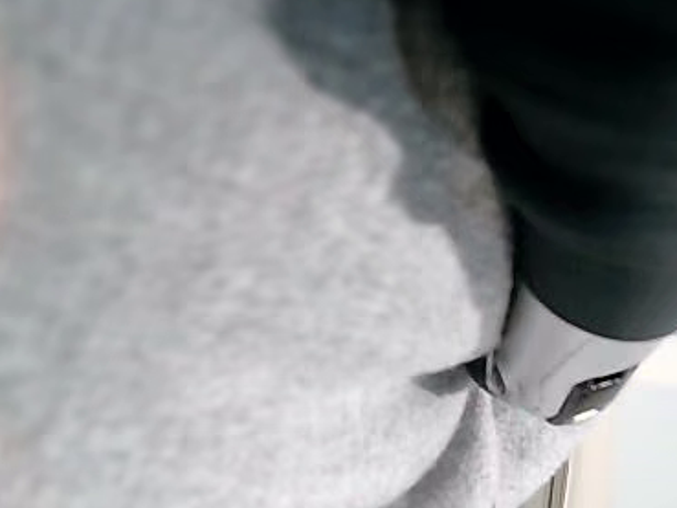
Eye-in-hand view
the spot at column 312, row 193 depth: 2.6 inches
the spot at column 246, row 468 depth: 2.8 inches
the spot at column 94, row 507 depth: 2.6 inches
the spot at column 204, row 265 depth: 2.6 inches
